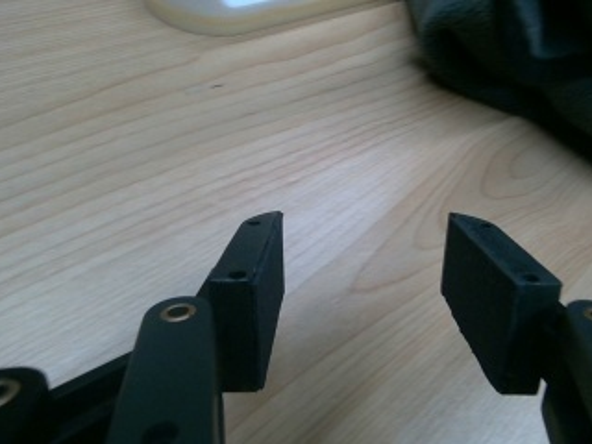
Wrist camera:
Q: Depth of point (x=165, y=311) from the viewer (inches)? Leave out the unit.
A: 2.7
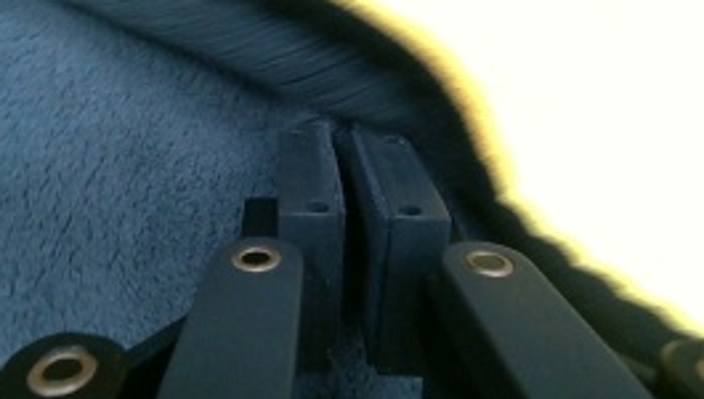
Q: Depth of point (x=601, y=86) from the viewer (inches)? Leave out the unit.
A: 5.4
